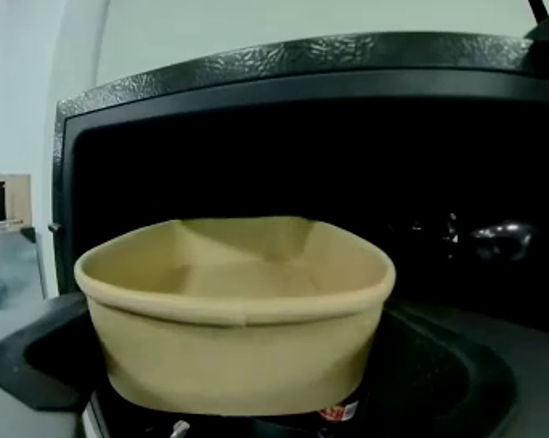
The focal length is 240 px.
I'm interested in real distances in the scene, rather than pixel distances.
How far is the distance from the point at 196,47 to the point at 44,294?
1.105 metres

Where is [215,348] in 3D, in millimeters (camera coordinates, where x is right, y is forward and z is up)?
(-16, 65, -38)

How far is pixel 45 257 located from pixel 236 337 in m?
1.060

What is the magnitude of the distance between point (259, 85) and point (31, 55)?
1380 mm

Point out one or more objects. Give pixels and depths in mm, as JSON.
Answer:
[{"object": "container", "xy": [236, 308], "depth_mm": 63}]

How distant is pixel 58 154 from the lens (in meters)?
0.147

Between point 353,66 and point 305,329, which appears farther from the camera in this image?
point 353,66

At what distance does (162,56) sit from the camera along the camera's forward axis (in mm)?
694

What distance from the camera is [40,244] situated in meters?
0.664

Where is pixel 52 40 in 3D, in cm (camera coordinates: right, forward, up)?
(-89.7, 56.8, 71.9)

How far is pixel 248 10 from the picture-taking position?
610mm

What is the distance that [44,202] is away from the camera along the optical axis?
668mm

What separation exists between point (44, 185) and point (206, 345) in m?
1.042

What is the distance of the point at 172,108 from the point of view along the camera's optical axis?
118mm

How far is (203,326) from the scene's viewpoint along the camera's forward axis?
64mm

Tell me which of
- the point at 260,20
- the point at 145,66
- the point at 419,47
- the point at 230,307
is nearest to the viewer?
the point at 230,307

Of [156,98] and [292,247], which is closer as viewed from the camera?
[156,98]

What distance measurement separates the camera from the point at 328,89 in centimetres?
9.9
